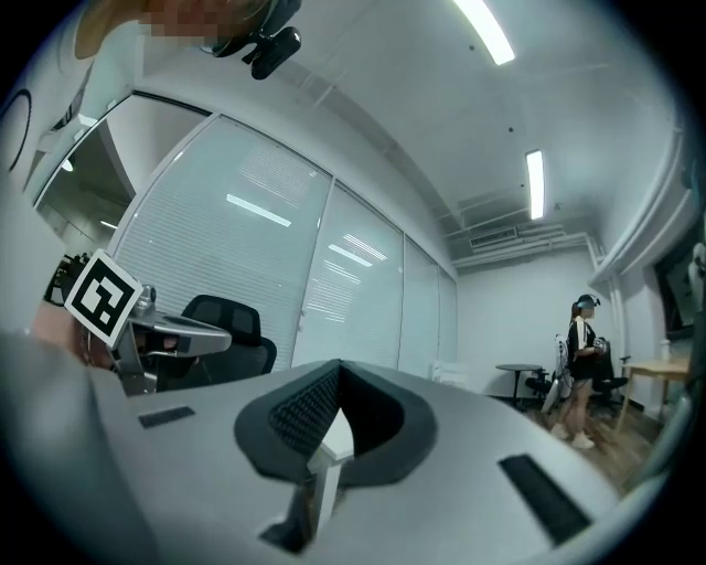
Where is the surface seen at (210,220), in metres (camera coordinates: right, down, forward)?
(-0.722, -0.314, 0.695)

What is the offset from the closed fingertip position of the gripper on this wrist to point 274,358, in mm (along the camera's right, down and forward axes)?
(-337, 306, 585)

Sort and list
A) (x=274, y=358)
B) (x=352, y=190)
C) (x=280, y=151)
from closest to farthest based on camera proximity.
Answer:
(x=274, y=358)
(x=280, y=151)
(x=352, y=190)

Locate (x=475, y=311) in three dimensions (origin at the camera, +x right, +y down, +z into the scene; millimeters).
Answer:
(2484, 613, 2769)

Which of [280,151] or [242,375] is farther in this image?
[280,151]

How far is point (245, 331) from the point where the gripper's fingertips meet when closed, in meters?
0.691

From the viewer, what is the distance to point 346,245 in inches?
51.16

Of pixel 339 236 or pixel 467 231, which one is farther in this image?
pixel 467 231

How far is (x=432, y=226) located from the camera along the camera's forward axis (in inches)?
102.98

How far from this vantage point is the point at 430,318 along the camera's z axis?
2.068m

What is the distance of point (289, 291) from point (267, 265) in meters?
0.197

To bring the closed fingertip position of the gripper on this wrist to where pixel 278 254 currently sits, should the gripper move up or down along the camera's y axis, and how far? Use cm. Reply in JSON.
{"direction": "up", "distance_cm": 20.6}

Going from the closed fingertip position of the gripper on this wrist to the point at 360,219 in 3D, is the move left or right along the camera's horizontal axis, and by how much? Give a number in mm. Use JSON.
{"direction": "right", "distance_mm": 111}

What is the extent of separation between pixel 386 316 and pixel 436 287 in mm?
1320

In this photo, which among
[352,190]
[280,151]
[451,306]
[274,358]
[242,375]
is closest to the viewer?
[242,375]

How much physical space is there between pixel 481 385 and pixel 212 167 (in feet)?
14.289

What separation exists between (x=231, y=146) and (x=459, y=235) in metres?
3.761

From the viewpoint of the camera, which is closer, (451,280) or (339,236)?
(339,236)

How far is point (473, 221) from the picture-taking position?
2.610 metres

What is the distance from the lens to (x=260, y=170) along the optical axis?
902 millimetres

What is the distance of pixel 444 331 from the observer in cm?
233.4

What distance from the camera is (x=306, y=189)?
3.662ft

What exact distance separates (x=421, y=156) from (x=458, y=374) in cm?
278.9

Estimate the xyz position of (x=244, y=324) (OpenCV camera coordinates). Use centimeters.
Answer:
(-44.2, 18.9, 62.9)

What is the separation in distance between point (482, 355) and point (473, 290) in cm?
127.8

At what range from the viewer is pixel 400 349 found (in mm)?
1545

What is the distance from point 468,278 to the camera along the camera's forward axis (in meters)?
3.078
